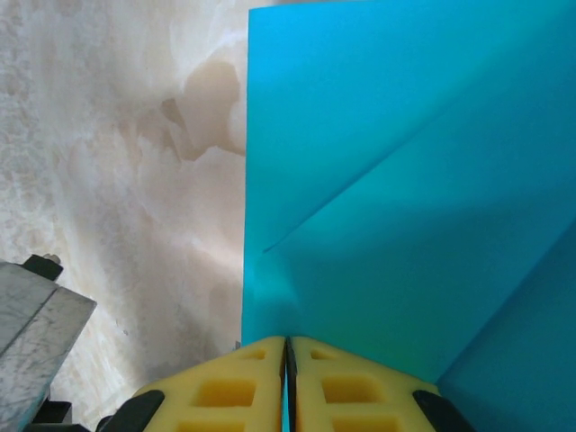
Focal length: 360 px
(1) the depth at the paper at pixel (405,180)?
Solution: About 6.5 centimetres.
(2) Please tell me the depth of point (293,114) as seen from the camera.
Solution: Around 7.8 centimetres.
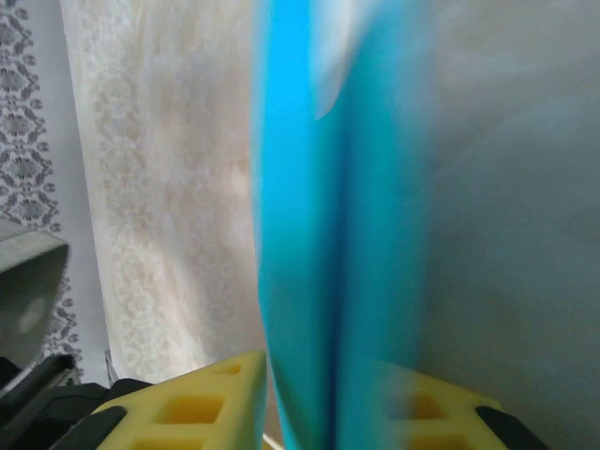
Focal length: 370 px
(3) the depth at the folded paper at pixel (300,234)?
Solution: About 10.7 centimetres.
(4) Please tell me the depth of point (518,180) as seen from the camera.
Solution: Around 6.3 centimetres.
